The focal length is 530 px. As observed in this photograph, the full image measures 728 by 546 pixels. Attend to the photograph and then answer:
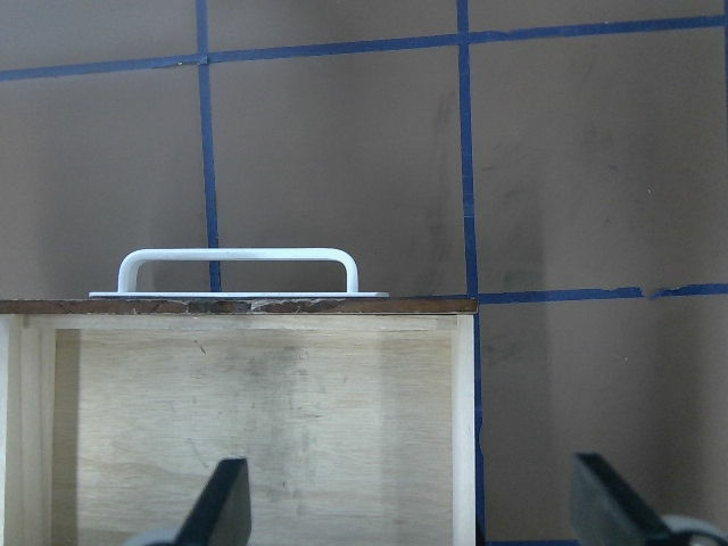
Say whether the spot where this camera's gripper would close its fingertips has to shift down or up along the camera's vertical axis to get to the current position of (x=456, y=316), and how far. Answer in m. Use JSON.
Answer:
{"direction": "up", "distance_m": 0.030}

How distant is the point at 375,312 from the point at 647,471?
13.75 inches

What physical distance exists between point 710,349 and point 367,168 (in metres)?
0.36

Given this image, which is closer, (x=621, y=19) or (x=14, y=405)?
(x=14, y=405)

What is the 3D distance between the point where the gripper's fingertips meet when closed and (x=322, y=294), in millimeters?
196

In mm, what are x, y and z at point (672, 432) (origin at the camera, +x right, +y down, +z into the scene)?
(282, 152, 490)

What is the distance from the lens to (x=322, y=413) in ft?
1.27

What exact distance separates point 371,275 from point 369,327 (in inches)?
5.84

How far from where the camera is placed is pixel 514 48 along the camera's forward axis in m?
0.48

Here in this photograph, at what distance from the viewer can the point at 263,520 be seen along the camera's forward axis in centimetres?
38.6

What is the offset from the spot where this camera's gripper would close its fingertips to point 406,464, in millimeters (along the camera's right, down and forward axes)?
(15, 82, 223)

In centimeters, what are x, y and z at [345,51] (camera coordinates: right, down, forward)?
(-2.4, -20.3, 48.9)

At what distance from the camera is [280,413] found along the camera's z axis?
39.0 cm

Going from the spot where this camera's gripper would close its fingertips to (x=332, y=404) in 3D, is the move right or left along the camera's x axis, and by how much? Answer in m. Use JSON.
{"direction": "left", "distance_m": 0.039}

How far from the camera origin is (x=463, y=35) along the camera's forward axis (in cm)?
48.2

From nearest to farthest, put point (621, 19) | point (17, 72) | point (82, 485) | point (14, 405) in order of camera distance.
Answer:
point (14, 405) < point (82, 485) < point (621, 19) < point (17, 72)

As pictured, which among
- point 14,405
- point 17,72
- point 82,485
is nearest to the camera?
point 14,405

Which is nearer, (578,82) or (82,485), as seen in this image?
(82,485)

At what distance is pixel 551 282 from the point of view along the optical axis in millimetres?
489

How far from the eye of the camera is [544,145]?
48.3 centimetres

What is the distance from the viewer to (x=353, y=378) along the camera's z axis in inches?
15.32

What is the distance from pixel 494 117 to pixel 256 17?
0.790ft

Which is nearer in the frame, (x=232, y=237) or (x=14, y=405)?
(x=14, y=405)

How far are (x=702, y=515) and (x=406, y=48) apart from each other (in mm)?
519

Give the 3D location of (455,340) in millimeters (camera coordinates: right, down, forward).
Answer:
(59, 49, 363)

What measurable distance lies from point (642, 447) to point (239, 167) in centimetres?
46.2

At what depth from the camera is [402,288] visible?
49.7cm
